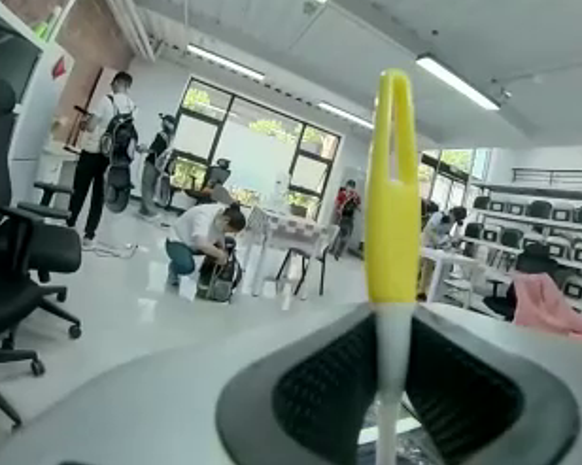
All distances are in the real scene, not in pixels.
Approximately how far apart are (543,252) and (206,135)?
571.6cm

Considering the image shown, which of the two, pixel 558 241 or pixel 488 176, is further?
pixel 488 176

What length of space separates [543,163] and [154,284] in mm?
6329

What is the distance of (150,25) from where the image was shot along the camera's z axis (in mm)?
4083

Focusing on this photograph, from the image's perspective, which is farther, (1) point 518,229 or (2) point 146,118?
(2) point 146,118

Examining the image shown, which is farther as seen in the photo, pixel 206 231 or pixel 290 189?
pixel 290 189

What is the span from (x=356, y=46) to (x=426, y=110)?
5.824 ft

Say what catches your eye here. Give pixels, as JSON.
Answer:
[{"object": "brush", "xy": [392, 176]}]

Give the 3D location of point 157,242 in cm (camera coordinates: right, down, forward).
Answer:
(-162.6, 16.5, 363.5)

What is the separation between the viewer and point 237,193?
5.635 m

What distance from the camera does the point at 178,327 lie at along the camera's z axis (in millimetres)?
2032

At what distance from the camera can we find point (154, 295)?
234.8 cm

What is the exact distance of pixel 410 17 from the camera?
6.390ft

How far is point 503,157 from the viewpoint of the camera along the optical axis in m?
4.261

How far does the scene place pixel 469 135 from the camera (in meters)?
3.816

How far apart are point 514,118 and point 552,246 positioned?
1.801 m

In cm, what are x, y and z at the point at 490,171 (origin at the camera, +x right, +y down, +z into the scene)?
(369.9, -104.0, 439.1)

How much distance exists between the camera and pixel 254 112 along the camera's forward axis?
205.82 inches
